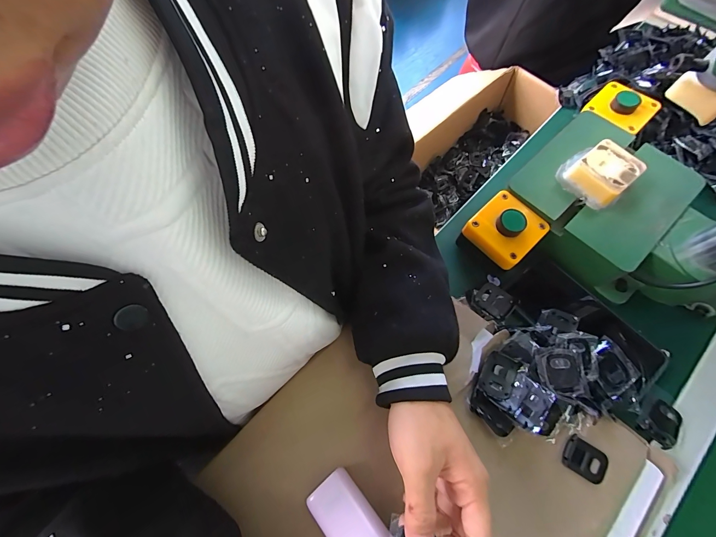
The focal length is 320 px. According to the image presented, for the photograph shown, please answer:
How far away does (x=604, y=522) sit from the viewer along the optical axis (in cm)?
28.7

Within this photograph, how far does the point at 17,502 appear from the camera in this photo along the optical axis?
0.755ft

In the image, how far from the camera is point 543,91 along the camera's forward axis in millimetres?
710

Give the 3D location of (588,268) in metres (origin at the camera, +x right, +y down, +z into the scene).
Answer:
(0.252, 0.000, 0.349)

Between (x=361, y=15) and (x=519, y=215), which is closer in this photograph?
(x=361, y=15)

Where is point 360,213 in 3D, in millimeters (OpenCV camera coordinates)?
(2, -46, 264)

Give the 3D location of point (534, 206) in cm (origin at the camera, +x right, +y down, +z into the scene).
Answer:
(19.3, -6.8, 35.1)

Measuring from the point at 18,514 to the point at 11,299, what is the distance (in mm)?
225

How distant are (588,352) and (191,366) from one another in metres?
0.346

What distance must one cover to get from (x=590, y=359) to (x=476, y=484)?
17.5 centimetres

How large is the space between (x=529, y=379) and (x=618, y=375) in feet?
0.313

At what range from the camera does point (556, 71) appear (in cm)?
83.6

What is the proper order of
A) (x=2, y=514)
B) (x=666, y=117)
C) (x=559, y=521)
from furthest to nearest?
(x=666, y=117) > (x=559, y=521) > (x=2, y=514)

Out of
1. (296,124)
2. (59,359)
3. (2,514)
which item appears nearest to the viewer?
(59,359)

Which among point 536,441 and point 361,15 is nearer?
point 361,15

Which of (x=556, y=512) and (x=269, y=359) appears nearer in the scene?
(x=269, y=359)

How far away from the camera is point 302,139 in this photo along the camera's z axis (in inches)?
7.52

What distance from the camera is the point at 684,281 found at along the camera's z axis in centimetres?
32.0

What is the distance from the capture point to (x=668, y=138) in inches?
16.60

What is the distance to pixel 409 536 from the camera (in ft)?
0.734

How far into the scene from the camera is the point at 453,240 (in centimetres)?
40.0

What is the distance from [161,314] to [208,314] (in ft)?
0.086

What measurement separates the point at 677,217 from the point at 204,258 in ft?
1.481
